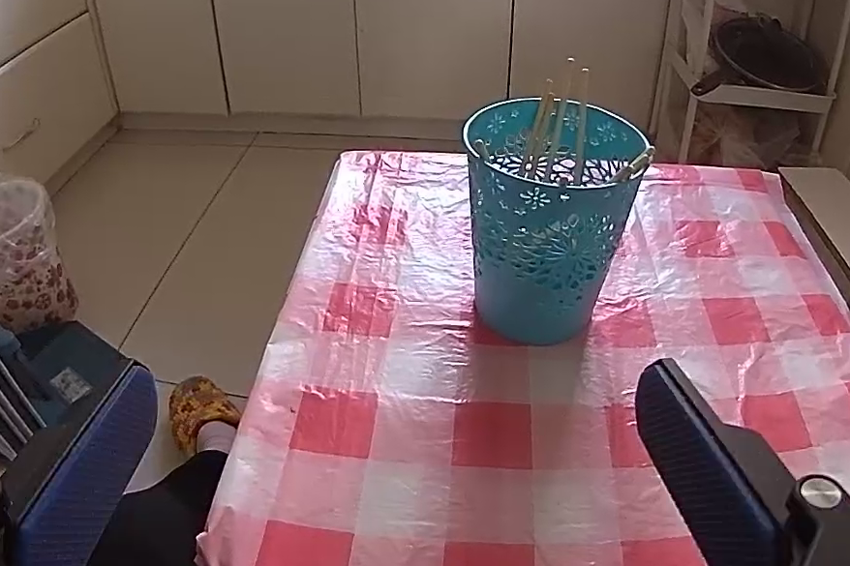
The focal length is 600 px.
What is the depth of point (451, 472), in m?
0.360
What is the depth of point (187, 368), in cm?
97.2
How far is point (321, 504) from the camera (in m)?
0.339
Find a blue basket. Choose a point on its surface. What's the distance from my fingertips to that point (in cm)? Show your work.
Where the fingertips would meet: at (391, 352), depth ≈ 13.1 cm
Blue basket: at (544, 238), depth ≈ 38.5 cm
Forward = object depth - fingertip depth = 38.5 - 13.1 = 25.4 cm
Right of the fingertips ≈ 10.1 cm
Down from the fingertips ≈ -0.8 cm
Straight-line distance = √(forward² + right² + down²) = √(25.4² + 10.1² + (-0.8)²) = 27.3 cm
